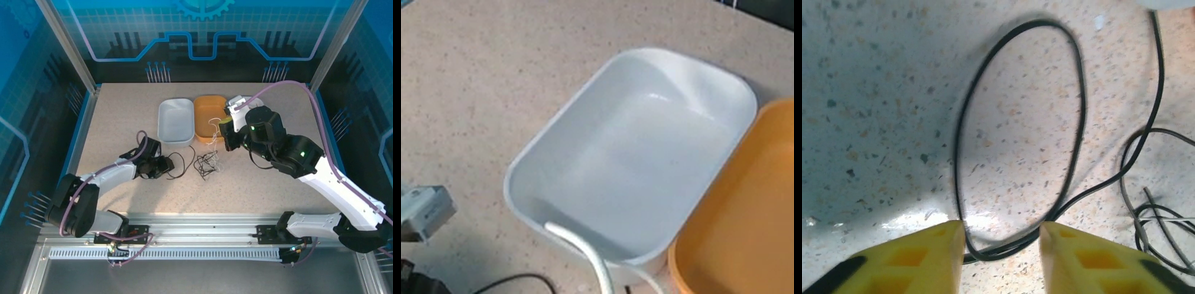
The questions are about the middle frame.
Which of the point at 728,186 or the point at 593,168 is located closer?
the point at 728,186

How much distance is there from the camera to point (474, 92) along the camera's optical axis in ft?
2.17

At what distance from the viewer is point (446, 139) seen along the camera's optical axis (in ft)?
2.04

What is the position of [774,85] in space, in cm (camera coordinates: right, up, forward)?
(20.1, 7.0, 63.9)

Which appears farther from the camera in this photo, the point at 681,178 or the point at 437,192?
the point at 681,178

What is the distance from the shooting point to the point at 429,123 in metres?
0.64

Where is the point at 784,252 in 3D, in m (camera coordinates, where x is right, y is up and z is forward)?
(0.169, -0.096, 0.506)

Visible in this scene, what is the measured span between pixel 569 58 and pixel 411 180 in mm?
236

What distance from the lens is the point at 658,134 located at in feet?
1.97

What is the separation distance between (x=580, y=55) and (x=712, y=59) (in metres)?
0.16

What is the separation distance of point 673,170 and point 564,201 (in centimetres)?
11.3

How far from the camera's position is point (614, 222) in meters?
0.54

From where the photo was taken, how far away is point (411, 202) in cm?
40.5

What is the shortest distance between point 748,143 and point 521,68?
11.61 inches

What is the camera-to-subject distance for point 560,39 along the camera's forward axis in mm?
710

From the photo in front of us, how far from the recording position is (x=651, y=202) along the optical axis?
0.55 metres

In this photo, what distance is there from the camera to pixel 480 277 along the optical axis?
1.690 feet

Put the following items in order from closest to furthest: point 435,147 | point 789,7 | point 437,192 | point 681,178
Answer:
point 437,192 → point 681,178 → point 435,147 → point 789,7

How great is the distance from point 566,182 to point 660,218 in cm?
10.1

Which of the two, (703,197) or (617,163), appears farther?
(617,163)

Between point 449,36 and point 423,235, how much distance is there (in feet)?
1.27

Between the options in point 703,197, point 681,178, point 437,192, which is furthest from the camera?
point 681,178

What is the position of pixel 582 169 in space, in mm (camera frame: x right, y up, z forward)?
(-15, -23, 577)
